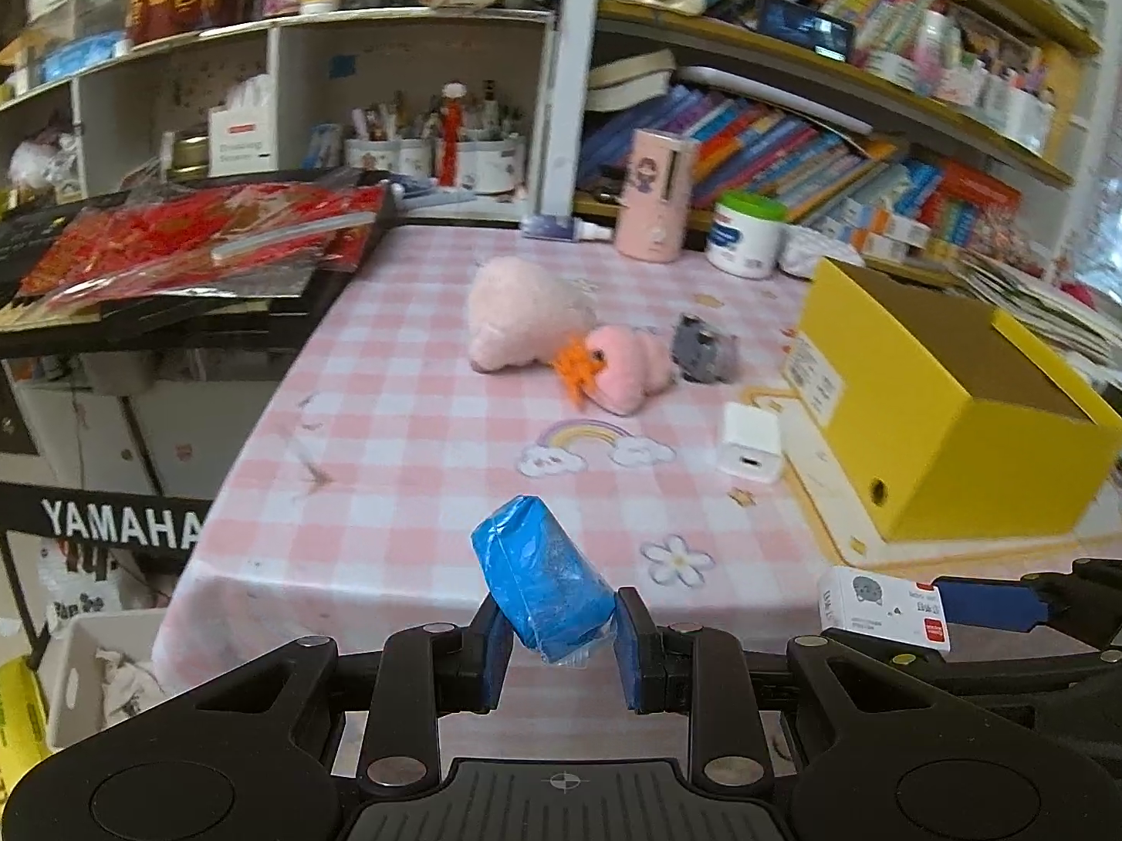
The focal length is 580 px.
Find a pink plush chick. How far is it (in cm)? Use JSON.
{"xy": [636, 372], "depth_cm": 40.2}
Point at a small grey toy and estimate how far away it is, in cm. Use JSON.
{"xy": [704, 350], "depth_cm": 45.0}
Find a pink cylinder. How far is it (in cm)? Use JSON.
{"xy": [657, 173], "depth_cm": 62.4}
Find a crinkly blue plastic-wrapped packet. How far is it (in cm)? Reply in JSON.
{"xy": [559, 605], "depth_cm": 12.9}
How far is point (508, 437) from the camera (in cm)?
38.3
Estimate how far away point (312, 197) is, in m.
0.575
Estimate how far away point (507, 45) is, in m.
0.794
